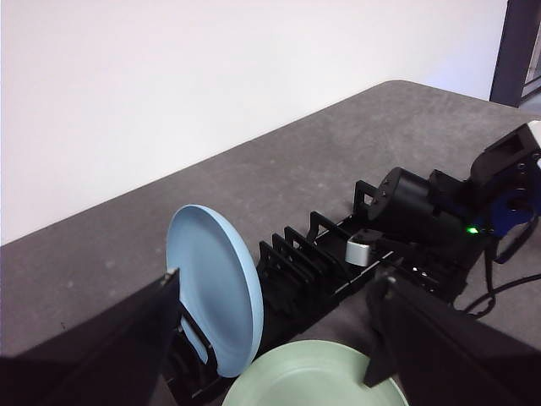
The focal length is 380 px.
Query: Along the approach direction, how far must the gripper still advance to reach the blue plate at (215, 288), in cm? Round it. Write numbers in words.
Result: thirty-one centimetres
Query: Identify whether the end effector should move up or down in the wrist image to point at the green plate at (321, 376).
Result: down
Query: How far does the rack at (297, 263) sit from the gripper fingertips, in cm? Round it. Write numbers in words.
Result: forty centimetres
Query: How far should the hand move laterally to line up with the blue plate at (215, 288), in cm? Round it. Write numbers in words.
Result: eight centimetres left
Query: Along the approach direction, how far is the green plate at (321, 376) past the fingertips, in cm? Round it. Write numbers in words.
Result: twenty-five centimetres
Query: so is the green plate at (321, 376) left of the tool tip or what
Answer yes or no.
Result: no
